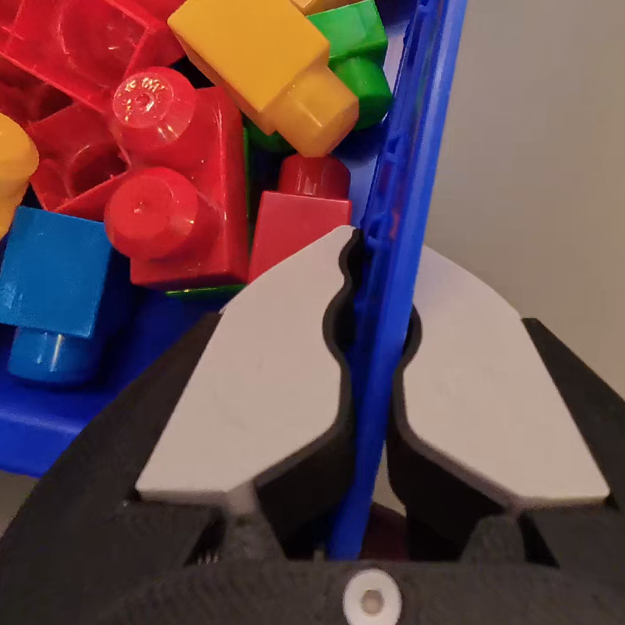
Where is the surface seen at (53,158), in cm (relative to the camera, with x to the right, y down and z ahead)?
(-8.6, -5.4, 17.1)

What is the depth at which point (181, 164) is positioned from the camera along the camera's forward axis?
14.6 cm

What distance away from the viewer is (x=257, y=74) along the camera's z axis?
5.53 inches

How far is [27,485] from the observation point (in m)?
0.196

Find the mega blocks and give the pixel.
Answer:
(119, 73)

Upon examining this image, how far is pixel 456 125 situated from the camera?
7.87 inches

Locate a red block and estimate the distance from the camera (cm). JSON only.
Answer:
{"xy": [294, 229], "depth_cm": 15.8}

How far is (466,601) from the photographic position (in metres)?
0.052

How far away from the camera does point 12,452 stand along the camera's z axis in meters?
0.138

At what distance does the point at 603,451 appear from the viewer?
6.8 centimetres

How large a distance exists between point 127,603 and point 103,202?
0.134 m

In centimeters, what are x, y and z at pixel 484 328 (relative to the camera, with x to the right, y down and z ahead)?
(3.3, 0.2, 9.0)

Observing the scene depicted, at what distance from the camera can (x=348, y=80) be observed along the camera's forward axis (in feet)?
0.530
